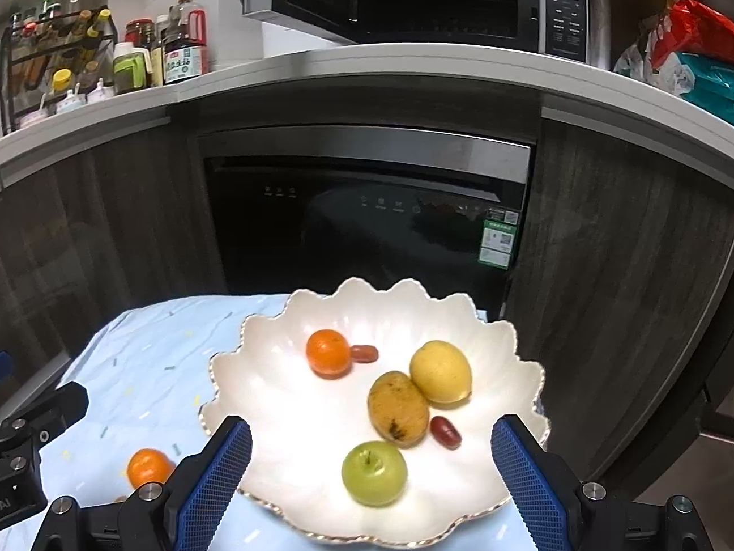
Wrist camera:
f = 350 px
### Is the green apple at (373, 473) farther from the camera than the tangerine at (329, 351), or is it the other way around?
the tangerine

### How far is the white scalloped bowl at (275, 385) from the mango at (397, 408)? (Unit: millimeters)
126 mm

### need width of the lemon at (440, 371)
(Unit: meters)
0.050 m

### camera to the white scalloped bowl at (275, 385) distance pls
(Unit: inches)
12.9 in

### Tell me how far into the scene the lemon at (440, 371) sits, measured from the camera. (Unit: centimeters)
29.5 cm

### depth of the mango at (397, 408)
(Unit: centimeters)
27.7 cm

